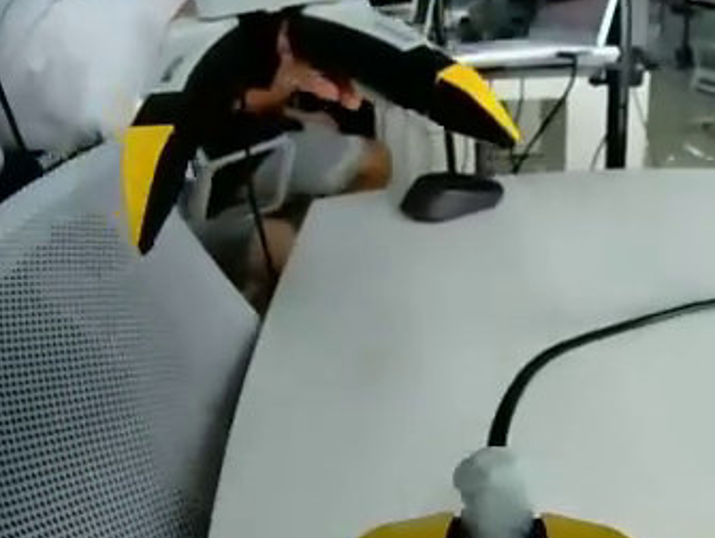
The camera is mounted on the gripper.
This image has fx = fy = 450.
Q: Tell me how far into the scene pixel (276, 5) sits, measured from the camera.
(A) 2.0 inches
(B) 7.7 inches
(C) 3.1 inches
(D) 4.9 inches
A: B
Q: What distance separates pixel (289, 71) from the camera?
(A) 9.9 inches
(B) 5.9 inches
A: A
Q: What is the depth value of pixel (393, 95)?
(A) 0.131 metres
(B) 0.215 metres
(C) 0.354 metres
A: B
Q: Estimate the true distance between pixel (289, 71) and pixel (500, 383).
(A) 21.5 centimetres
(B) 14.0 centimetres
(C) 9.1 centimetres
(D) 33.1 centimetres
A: A
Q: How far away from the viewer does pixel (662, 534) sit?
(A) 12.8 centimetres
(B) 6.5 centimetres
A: A
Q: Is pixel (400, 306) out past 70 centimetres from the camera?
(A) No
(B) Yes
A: A
